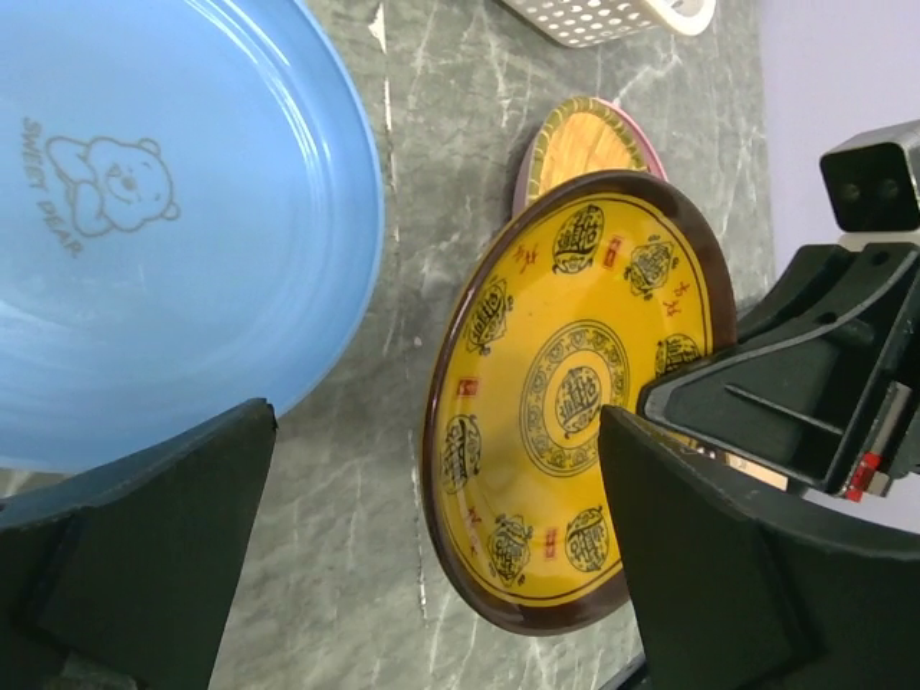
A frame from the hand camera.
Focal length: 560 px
> fingertips to the right of the blue plate near [193, 190]?
yes
> The yellow patterned plate near [601, 288] stays where it is. Does the blue plate near [193, 190] need to be moved left or right to reach it?
right
> Quick check: if the gripper pushes 100 millimeters straight ahead, do the fingertips stop short of the yellow patterned plate near [601, 288]?
no
